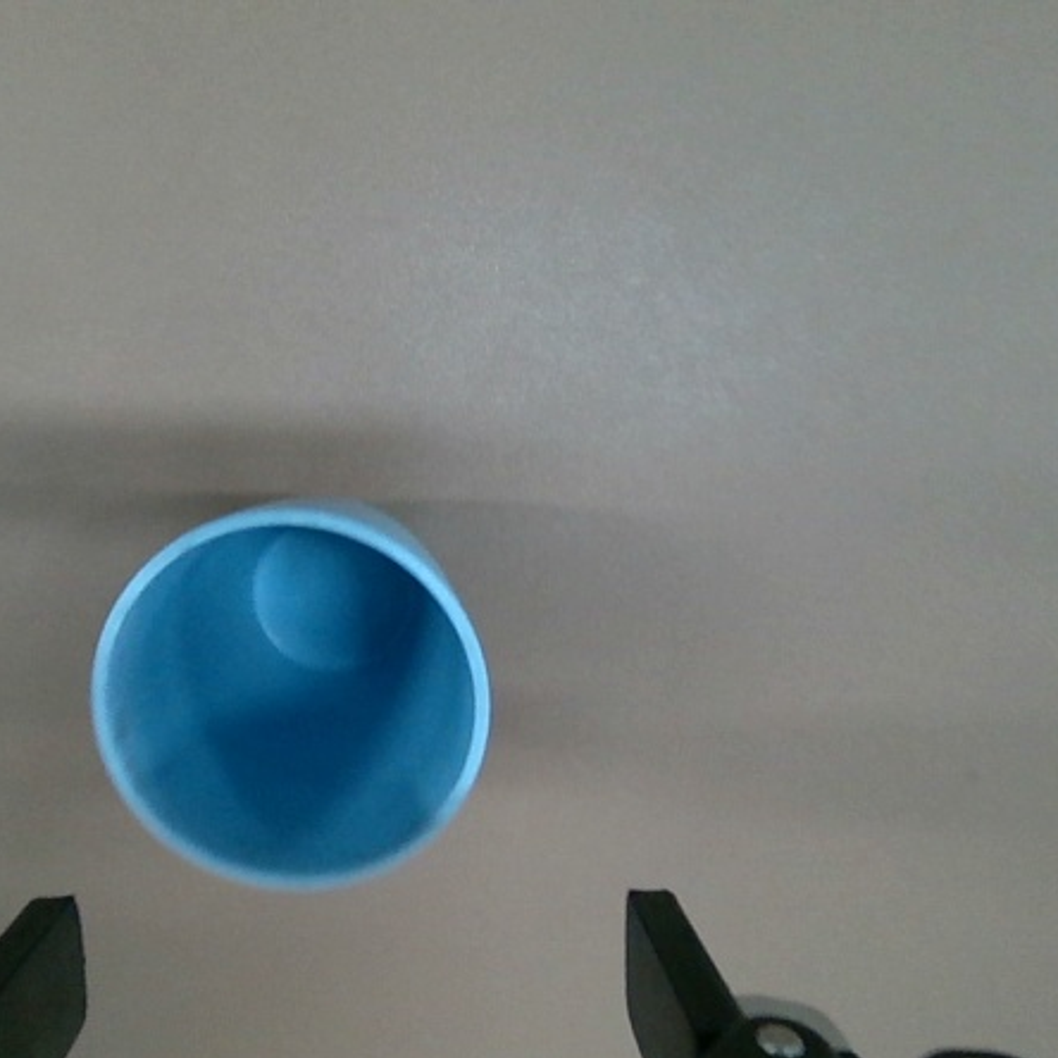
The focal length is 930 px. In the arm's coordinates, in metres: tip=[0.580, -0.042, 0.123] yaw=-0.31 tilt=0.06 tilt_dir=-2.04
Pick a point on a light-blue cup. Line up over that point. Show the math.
Light-blue cup: at (291, 677)
Going straight down, the gripper lands at: (374, 750)
Offset right in the picture ~ -0.027 m
Offset up in the picture ~ 0.007 m
Picture right, in the arm's axes = (cos(yaw), sin(yaw)) = (cos(-0.31), sin(-0.31)) = (0.952, -0.305)
Picture up, in the arm's axes = (-sin(yaw), cos(yaw)) = (0.305, 0.952)
Move = offset right * picture right + offset up * picture up = -0.027 * (0.952, -0.305) + 0.007 * (0.305, 0.952) = (-0.024, 0.015) m
Goal = tip + move = (0.580, -0.042) + (-0.024, 0.015) = (0.556, -0.027) m
Distance to move = sqrt((-0.024)**2 + 0.015**2) = 0.028 m
Lined up before moving (within 0.02 m)? 0.028 >= 0.02, so no
